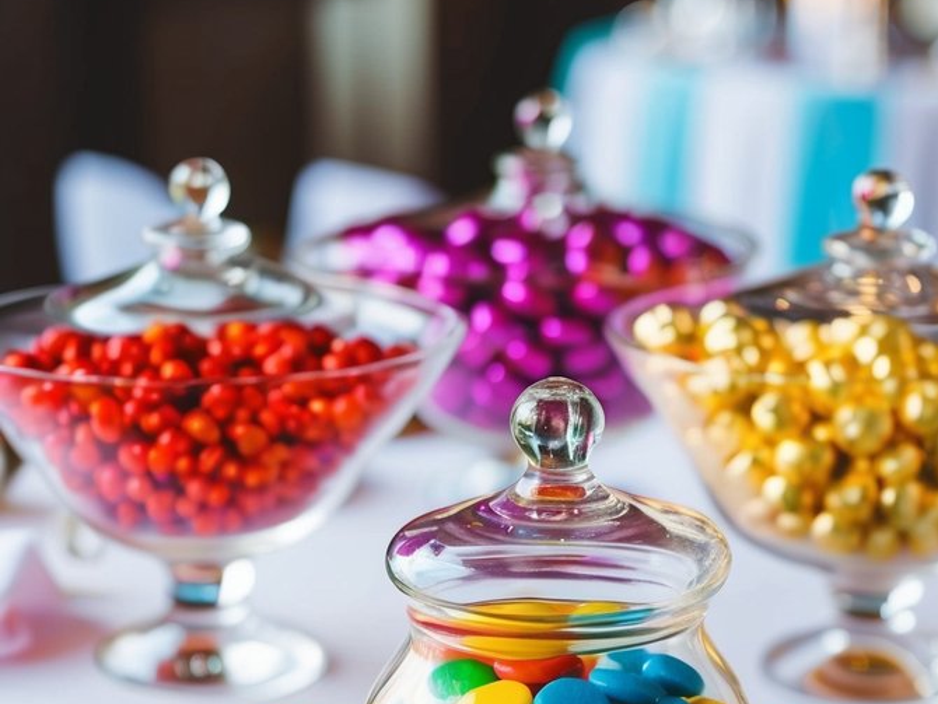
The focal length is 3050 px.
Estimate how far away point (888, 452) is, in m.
1.22
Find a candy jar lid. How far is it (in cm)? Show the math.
Pixel: (560, 538)
Opposite edges: (396, 533), (727, 543)
Size in the image = √((727 - 396)² + (543 - 533)²) = 331 px
Actual size ≈ 10.4 cm
Depth = focal length · actual size / size in the image = 3050 · 10.4 / 331 = 95.8 cm
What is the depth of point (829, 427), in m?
1.22
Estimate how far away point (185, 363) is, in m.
1.22
